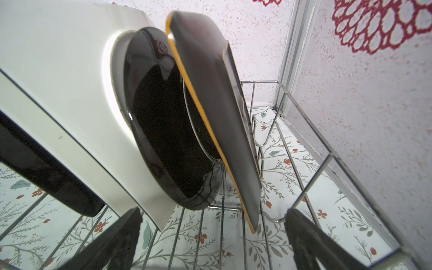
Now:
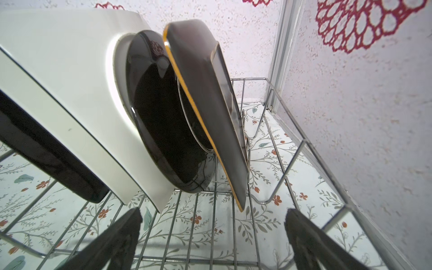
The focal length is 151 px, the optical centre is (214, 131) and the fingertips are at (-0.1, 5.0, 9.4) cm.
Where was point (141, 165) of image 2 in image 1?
[138, 178]
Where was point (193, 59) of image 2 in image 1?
[202, 57]
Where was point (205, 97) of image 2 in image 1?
[214, 99]
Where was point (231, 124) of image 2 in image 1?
[243, 130]
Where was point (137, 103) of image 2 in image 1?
[136, 108]
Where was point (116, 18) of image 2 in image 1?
[117, 14]
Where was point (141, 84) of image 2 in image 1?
[141, 87]
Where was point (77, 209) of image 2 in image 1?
[73, 221]
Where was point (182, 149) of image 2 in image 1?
[186, 159]
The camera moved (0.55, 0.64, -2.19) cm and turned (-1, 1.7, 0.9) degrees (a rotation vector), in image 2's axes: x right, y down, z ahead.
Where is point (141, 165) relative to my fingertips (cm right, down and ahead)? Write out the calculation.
Match in image 1: (138, 178)
Lens distortion: small
With the camera's turn undone = (138, 178) rotated by (1, -1.7, -0.9) degrees = (133, 177)
Disparity in y = 177 - 165 = 12 px
Pixels from centre = 177 - 131 = 46 px
Depth = (focal length * move down - pixels from centre * move ahead) / disparity = (151 * 0.64 - 46 * (-2.19)) / 12 = (96.64 - (-100.74)) / 12 = 197.38 / 12 = 16.4 cm
Right of the camera ≈ -8.0 cm
Down from the camera ≈ 3.5 cm
Offset = (right, down, depth) - fingertips = (-8.0, 3.5, 16.4) - (-0.1, 5.0, 9.4) = (-7.9, -1.5, 7.0) cm
Is that point where the fingertips would close? no
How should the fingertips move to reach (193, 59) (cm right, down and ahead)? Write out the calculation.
Match in image 1: (202, 57)
Lens distortion: small
With the camera's turn undone = (202, 57) rotated by (1, -1.7, -0.9) degrees = (196, 54)
Disparity in y = 54 - 59 = -5 px, too small to triangulate
Depth by eye ≈ 10.9 cm
Right of the camera ≈ -1.5 cm
Down from the camera ≈ -4.9 cm
Offset = (right, down, depth) - fingertips = (-1.5, -4.9, 10.9) - (-0.1, 5.0, 9.4) = (-1.4, -9.9, 1.5) cm
Is that point where the fingertips would close? no
